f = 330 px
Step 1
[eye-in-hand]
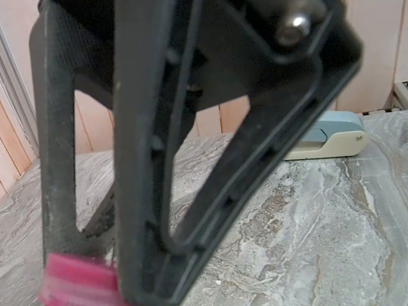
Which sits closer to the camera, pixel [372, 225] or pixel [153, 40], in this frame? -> pixel [153, 40]
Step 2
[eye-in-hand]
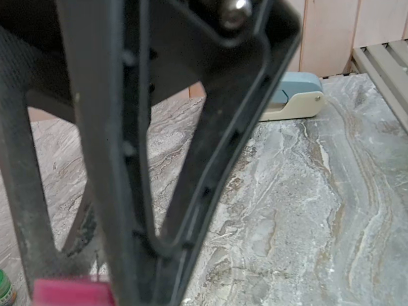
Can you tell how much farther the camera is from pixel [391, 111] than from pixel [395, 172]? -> around 103 mm
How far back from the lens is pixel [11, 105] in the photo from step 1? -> around 691 mm
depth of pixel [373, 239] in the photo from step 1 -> around 413 mm
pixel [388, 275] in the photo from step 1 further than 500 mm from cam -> no
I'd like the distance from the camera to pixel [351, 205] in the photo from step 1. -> around 464 mm
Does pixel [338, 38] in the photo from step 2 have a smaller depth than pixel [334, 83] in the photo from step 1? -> no
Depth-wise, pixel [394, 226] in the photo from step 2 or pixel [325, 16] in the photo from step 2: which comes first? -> pixel [394, 226] in the photo from step 2
